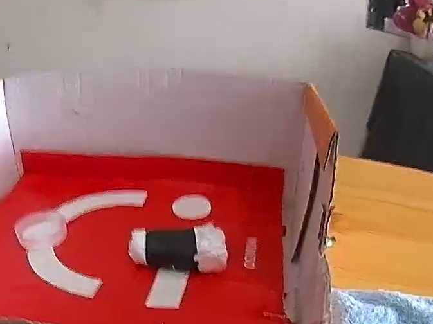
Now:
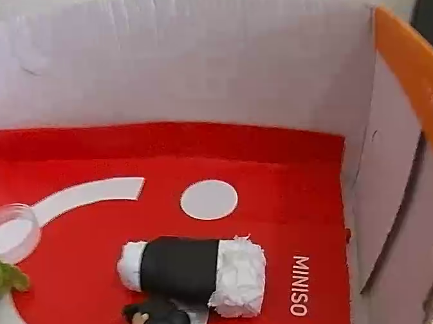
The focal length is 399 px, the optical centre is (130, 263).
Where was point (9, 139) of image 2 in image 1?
[48, 159]
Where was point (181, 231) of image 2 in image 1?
[173, 225]
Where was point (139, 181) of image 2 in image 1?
[143, 193]
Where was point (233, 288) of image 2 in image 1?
[207, 252]
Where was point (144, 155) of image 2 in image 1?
[148, 177]
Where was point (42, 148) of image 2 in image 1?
[72, 169]
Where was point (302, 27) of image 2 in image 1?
[259, 97]
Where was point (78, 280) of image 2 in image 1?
[103, 248]
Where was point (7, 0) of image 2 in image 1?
[15, 54]
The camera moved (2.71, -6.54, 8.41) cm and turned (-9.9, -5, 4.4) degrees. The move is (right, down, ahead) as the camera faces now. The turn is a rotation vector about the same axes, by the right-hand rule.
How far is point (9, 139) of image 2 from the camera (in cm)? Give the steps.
Same point in image 1: (48, 159)
Lens distortion: too large to triangulate
Depth by eye ≈ 25.0 cm
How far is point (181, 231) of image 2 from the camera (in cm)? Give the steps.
Same point in image 1: (173, 225)
Lens distortion: small
Corrected for the turn = (173, 225) rotated by (9.9, 5, -4.4) degrees = (205, 148)
Parallax in y = 148 − 231 = -83 px
Pixels from centre = 148 − 263 = -115 px
Depth = (focal length × move down − pixels from centre × move ahead) ÷ parallax = (399 × (-6.54) − (-115) × 8.41) ÷ (-83) = (-2609.46 − (-967.15)) ÷ (-83) = -1642.31 ÷ (-83) = 19.8 cm
